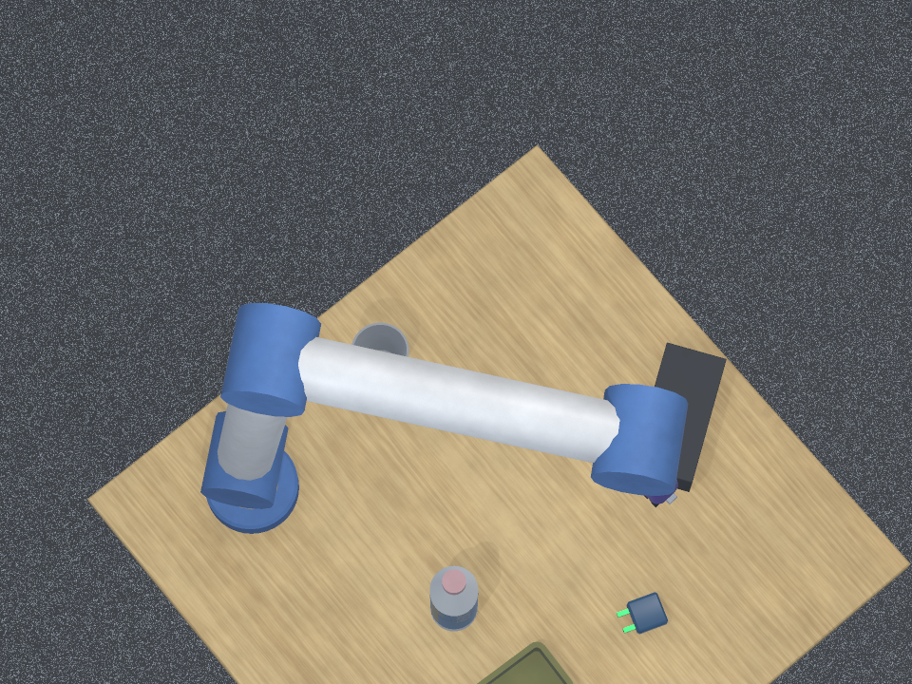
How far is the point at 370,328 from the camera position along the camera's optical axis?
385.6 cm

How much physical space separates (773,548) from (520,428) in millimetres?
739

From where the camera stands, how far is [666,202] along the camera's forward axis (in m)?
4.812

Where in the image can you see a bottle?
(453,598)

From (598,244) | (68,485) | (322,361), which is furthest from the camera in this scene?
(68,485)

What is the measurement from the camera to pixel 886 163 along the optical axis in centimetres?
483.1

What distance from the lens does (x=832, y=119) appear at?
485.2cm

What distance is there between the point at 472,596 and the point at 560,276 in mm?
496

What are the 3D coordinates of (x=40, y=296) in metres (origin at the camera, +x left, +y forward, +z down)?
(0.674, 4.766, -0.073)

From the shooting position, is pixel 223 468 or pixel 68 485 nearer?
pixel 223 468

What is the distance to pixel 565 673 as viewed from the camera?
3777 mm

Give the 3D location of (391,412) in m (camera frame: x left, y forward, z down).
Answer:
(0.070, 3.225, 0.078)

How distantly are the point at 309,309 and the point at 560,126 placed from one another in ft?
1.694

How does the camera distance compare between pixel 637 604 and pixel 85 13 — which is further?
pixel 85 13

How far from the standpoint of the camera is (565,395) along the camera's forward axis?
127.65 inches

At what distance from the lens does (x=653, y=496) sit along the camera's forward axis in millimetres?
3379

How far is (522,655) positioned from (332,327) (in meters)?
0.516

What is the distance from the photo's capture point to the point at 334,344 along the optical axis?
10.593 ft
